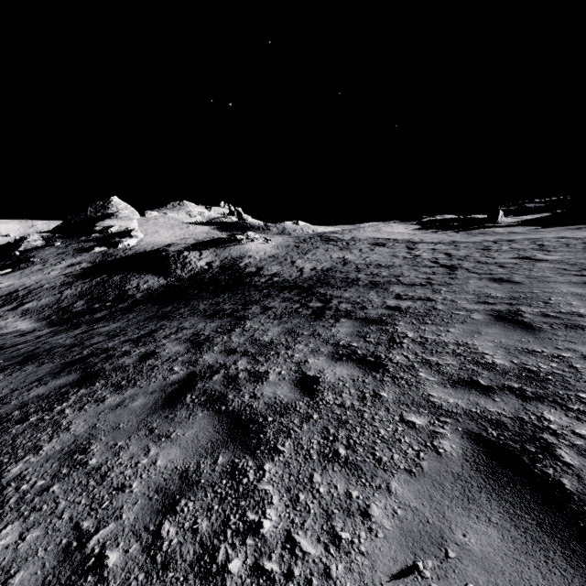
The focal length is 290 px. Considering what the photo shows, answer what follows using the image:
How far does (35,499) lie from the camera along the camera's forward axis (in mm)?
2584

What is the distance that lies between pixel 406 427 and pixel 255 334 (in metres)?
4.43

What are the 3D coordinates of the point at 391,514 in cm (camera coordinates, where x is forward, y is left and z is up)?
(201, -68, -152)

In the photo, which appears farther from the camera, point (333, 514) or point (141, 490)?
point (141, 490)

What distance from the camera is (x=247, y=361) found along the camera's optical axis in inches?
203

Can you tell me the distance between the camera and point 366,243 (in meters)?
31.3

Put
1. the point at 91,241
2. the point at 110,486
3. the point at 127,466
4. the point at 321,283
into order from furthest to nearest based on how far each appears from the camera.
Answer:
1. the point at 91,241
2. the point at 321,283
3. the point at 127,466
4. the point at 110,486

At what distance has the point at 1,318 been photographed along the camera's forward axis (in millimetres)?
20906

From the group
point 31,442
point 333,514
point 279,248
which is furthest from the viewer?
point 279,248

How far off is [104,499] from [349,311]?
238 inches

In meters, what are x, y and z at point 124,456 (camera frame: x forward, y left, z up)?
(3.01, 1.73, -1.68)

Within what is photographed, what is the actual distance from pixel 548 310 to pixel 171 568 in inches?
279

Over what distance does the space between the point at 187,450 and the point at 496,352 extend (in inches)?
169

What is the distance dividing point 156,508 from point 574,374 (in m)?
4.59

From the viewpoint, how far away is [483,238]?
2856 cm

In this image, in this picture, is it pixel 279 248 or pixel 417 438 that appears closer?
pixel 417 438

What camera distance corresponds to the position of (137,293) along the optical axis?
906 inches

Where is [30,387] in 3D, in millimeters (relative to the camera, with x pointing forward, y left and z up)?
(5582, 4998, -1805)

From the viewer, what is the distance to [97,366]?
20.5ft

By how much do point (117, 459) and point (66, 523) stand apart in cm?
69

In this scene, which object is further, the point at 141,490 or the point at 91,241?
the point at 91,241

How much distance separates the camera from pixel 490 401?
3123 millimetres

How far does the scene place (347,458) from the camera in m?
2.58
